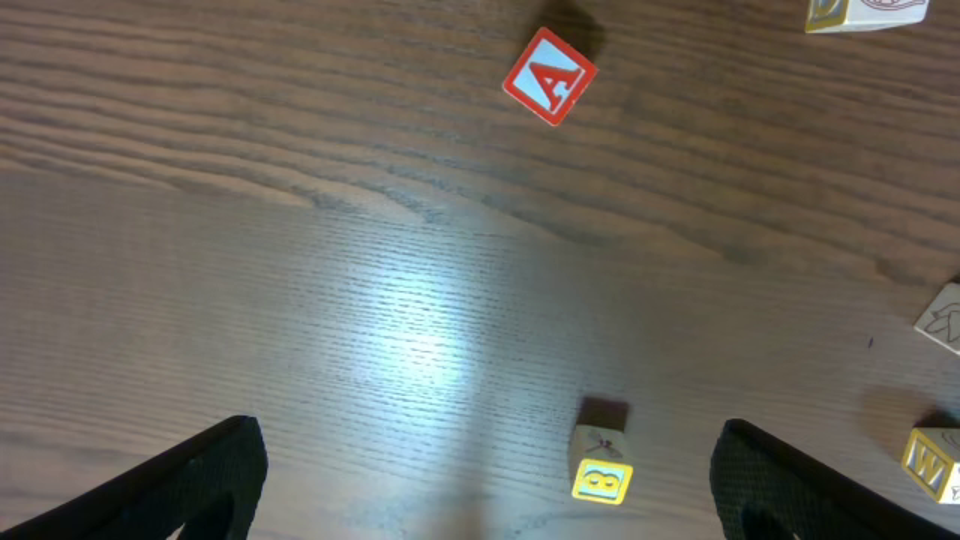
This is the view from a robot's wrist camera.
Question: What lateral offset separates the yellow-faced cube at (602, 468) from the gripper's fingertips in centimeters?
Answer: Right 6.7 cm.

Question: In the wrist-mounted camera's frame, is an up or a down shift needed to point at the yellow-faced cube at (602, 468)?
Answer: Down.

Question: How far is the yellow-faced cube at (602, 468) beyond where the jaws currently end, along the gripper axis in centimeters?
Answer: 12.5 cm.

